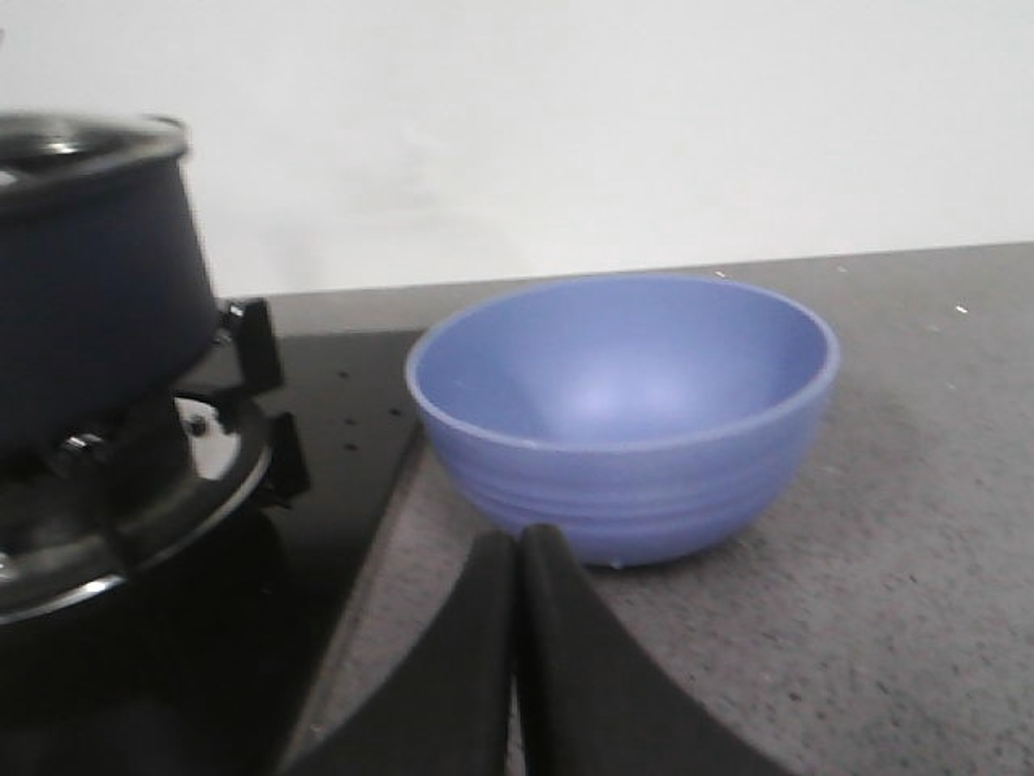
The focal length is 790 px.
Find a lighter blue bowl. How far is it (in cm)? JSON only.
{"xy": [622, 414], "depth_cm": 34.6}
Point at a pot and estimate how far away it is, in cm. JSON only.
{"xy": [91, 283], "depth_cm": 26.8}
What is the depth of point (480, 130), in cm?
55.4
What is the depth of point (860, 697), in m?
0.224
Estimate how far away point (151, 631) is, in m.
0.269
